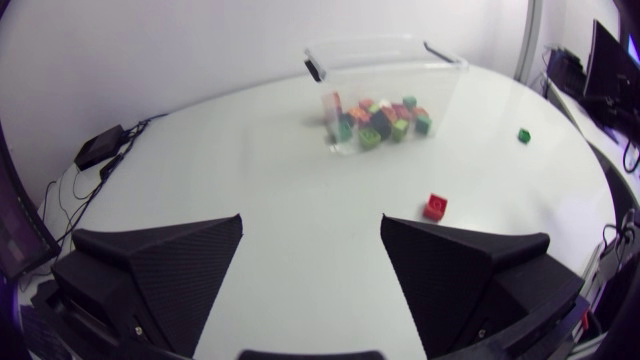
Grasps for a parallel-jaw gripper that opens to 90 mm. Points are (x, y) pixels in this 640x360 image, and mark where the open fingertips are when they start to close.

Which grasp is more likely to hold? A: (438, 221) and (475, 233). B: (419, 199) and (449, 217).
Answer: B

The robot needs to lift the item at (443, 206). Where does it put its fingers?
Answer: [[418, 204], [448, 216]]

